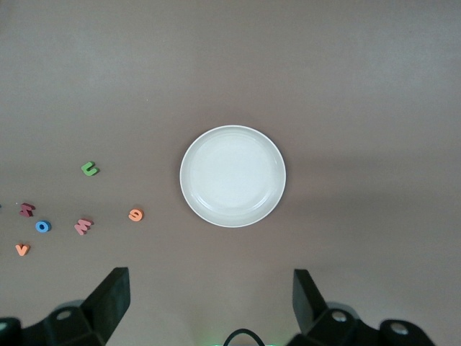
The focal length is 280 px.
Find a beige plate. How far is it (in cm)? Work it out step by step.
Pixel: (232, 176)
Endpoints: (179, 176), (286, 176)
Size in the image = 286 - 179 = 107 px
Actual size: about 20.0 cm
Distance = focal length * actual size / size in the image = 280 * 20.0 / 107 = 52.3 cm
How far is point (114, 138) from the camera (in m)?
0.526
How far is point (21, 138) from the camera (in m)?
0.525
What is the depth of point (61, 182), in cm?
54.7
